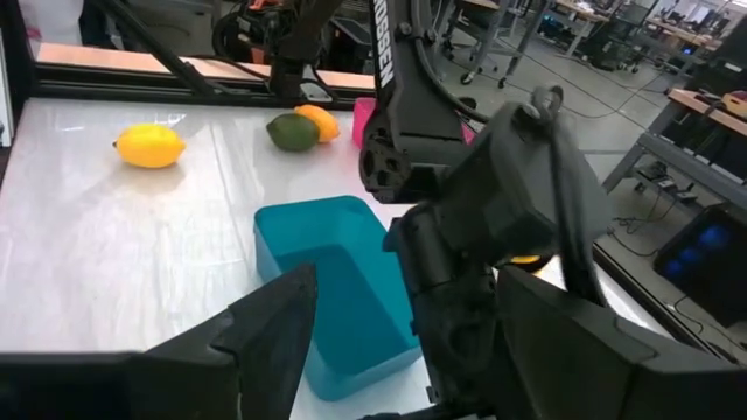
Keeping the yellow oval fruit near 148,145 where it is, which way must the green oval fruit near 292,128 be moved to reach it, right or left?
Left.

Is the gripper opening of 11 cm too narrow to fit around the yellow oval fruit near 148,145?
No.

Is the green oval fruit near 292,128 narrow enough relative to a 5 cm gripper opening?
No.

